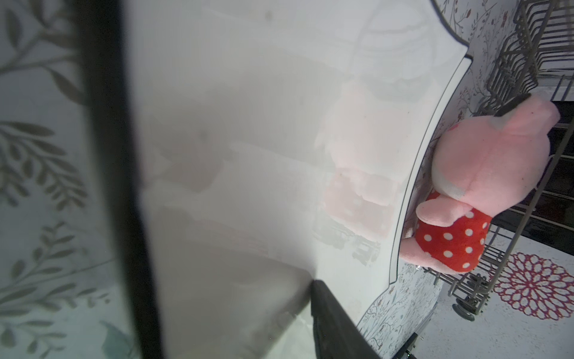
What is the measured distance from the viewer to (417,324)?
63.3 centimetres

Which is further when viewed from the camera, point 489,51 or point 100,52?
point 489,51

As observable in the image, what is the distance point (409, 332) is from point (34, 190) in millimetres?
836

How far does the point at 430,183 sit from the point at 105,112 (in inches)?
13.90

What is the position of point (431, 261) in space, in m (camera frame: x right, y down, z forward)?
(0.200, 0.096, 0.247)

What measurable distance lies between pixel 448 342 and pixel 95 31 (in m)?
1.164

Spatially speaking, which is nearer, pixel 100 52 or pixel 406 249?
pixel 100 52

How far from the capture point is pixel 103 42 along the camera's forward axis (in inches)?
2.46

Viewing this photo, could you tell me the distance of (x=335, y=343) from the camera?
0.065 metres

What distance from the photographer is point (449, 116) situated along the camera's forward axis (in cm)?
25.2

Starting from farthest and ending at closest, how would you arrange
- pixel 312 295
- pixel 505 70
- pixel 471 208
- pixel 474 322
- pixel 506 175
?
pixel 474 322 > pixel 505 70 > pixel 471 208 > pixel 506 175 > pixel 312 295

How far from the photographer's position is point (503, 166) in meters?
0.191

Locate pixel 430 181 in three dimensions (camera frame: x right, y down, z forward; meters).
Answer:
(0.224, 0.005, 0.278)

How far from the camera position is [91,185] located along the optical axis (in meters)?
0.071

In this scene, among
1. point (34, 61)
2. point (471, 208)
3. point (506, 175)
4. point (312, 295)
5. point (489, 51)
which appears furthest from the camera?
point (489, 51)

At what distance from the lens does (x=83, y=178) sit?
6.9cm

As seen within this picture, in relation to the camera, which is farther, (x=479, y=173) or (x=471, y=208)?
(x=471, y=208)

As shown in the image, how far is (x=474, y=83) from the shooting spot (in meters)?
0.270

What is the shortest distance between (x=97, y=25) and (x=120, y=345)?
12.4cm

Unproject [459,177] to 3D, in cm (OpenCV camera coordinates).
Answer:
(20.0, 0.0, 21.0)

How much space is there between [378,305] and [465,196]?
20.9 centimetres

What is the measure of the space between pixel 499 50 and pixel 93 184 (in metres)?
0.478

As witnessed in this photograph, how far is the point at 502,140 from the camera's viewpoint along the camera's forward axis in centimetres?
18.9
